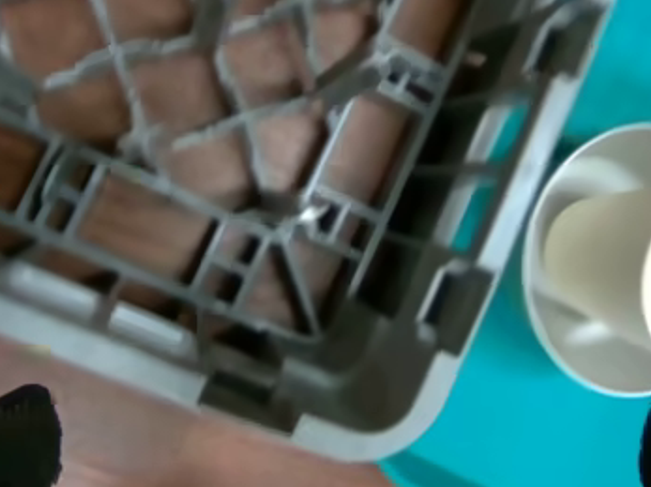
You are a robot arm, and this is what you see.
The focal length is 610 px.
[request] With x growing to the right, is centre_x minus the teal tray at (558, 446)'s x less than zero?
[reply] yes
[request] If the photo were mistakenly rotated 180 degrees and then flipped left-to-right, which side of centre would the teal tray at (558, 446) be on, right or left?
[reply] right
